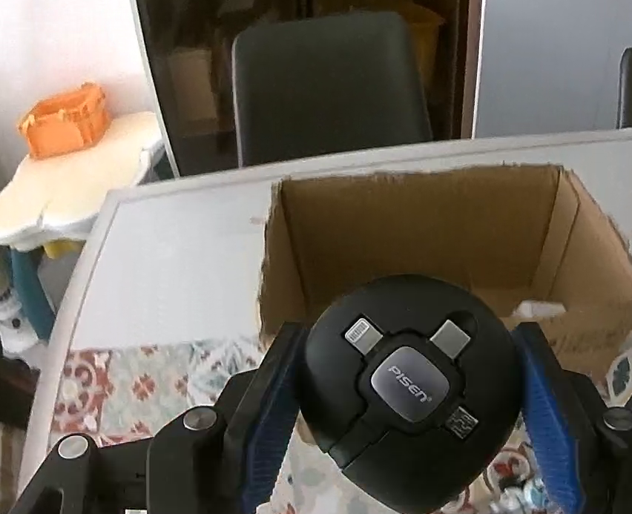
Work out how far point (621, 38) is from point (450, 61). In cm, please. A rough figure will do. 49 cm
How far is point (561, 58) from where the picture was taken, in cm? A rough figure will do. 96 cm
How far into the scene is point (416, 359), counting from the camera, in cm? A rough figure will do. 10 cm
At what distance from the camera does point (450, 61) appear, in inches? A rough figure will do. 45 in
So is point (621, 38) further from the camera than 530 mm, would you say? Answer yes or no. Yes
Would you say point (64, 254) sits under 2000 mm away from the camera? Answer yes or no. Yes
